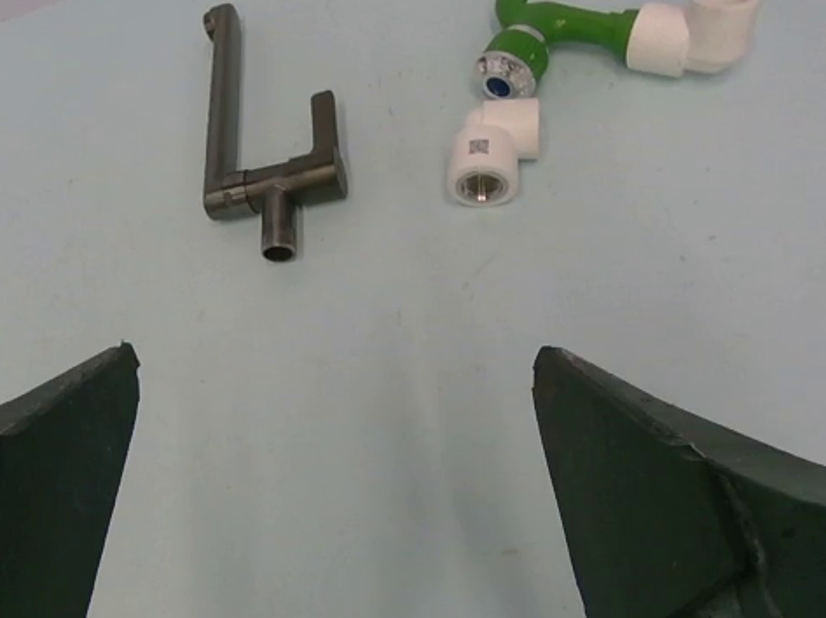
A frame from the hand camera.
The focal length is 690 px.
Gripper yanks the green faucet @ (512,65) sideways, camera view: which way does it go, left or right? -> left
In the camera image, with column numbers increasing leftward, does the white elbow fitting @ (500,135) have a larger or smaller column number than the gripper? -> smaller
